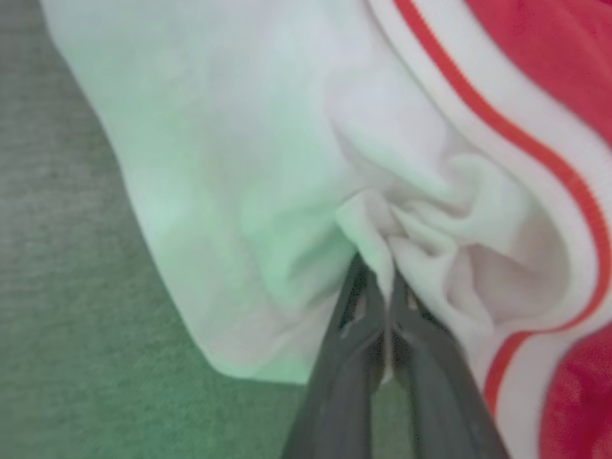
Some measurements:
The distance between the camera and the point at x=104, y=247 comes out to 11.0 centimeters.
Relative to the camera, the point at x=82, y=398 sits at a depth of 11.5 centimeters.
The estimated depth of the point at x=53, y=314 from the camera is 11.2 centimeters.
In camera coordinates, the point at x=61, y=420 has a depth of 11.5 centimeters.
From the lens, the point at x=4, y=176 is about 10.8 centimeters away.
